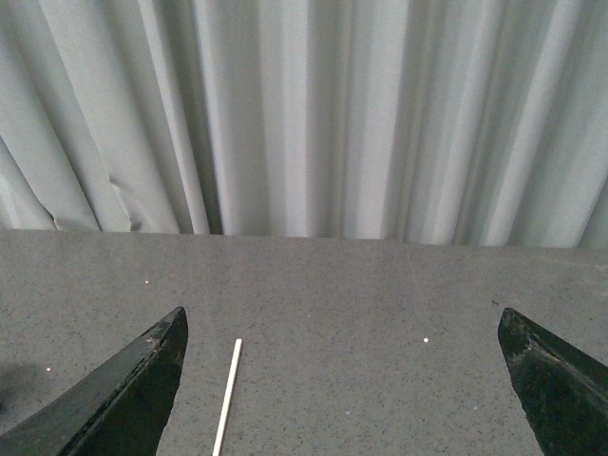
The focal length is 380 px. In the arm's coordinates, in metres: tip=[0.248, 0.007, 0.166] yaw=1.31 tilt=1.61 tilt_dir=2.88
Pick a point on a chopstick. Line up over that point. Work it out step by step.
Chopstick: at (228, 395)
Going straight down, the gripper lands: below the image
Error right in the image ≈ -0.098 m
Error up in the image ≈ 0.196 m
Image right, in the arm's axes = (cos(yaw), sin(yaw)) = (cos(1.31), sin(1.31)) = (0.258, 0.966)
Image up, in the arm's axes = (-sin(yaw), cos(yaw)) = (-0.966, 0.258)
Move = error right × image right + error up × image up = -0.098 × (0.258, 0.966) + 0.196 × (-0.966, 0.258) = (-0.215, -0.044) m
New position = tip + move = (0.248, 0.007) + (-0.215, -0.044) = (0.033, -0.037) m
Distance to move = √((-0.215)² + (-0.044)²) = 0.219 m
Lined up before the move (within 0.02 m)? 0.219 ≥ 0.02, so no
